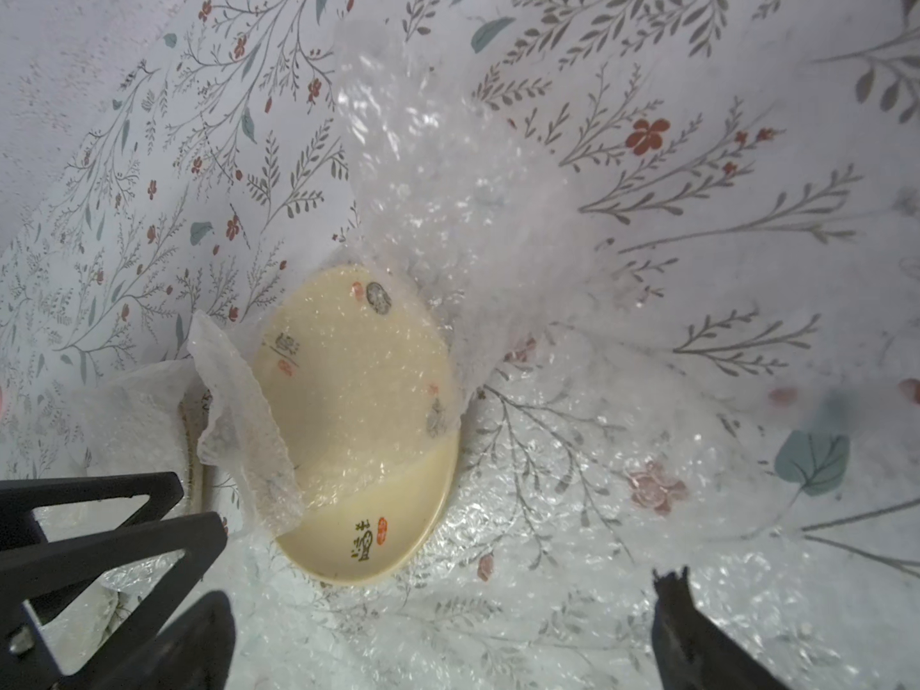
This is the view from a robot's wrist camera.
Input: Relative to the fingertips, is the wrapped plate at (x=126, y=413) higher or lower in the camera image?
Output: higher
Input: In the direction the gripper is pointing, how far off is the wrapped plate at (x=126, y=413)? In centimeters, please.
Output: 19.0 cm
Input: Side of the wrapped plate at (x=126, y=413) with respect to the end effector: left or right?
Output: left
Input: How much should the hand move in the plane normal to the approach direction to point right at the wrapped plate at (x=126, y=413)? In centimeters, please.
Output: left by 22.2 cm, down by 6.6 cm
